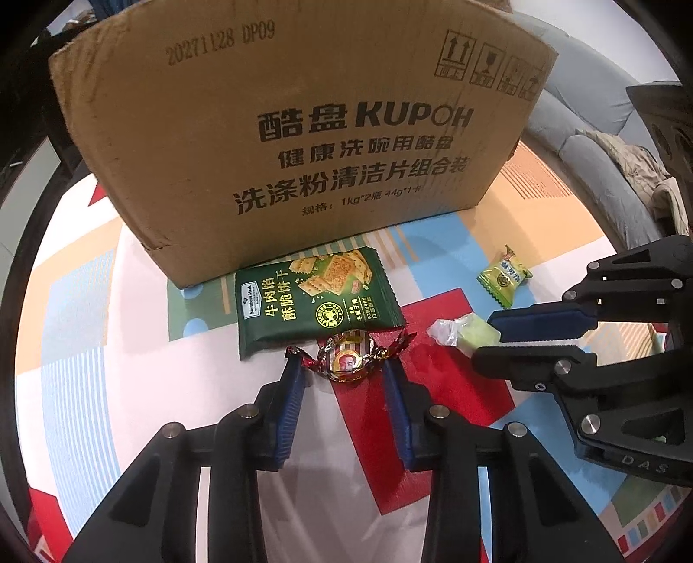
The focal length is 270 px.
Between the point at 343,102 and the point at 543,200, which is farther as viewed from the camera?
the point at 543,200

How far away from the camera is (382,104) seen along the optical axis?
0.09 m

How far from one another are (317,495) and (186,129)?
0.16 m

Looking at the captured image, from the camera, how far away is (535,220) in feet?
0.67

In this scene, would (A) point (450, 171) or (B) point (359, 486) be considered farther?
(A) point (450, 171)

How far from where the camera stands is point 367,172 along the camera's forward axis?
0.390 ft

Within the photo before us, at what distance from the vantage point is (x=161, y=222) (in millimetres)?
92

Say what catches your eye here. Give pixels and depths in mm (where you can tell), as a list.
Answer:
- brown cardboard box [298,125]: 83 mm
- light green candy packet [505,277]: 155 mm
- grey sofa [607,173]
- mat [77,303]
- dark green cracker packet [315,299]: 137 mm
- dark foil twist candy [348,355]: 114 mm

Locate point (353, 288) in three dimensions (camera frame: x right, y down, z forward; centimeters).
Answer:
(0.5, -0.3, 14.3)

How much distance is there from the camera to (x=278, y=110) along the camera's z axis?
0.244ft

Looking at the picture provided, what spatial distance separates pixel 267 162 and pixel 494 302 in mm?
156

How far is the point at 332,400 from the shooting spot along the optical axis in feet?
0.41

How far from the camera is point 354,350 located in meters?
0.12

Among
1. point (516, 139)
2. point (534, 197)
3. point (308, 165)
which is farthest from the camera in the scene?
point (534, 197)

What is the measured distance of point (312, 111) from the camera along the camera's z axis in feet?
0.26

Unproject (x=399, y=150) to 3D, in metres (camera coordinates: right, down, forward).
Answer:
(0.027, -0.069, 0.112)

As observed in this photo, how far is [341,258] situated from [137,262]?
5.94 inches

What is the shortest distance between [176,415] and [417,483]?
13.2 cm
